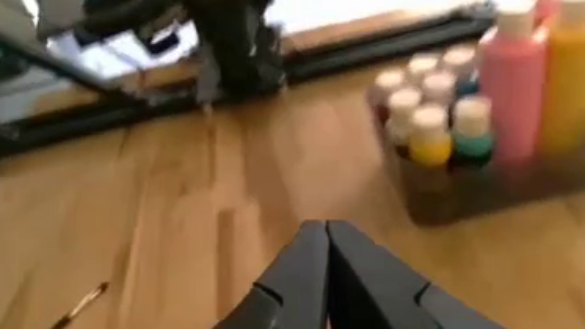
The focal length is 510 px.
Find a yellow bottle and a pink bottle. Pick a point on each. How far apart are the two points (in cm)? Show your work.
Yellow bottle: at (579, 25), depth: about 38.6 cm
Pink bottle: at (513, 43), depth: about 39.2 cm
Gap in the image plane: about 5.0 cm
Depth gap = 39.2 - 38.6 = 0.6 cm
Total distance = sqrt(gap in the image plane^2 + depth gap^2) = sqrt(5.0^2 + 0.6^2) = 5.0 cm
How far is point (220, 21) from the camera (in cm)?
43.2
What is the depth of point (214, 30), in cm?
44.1
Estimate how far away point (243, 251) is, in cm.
47.5
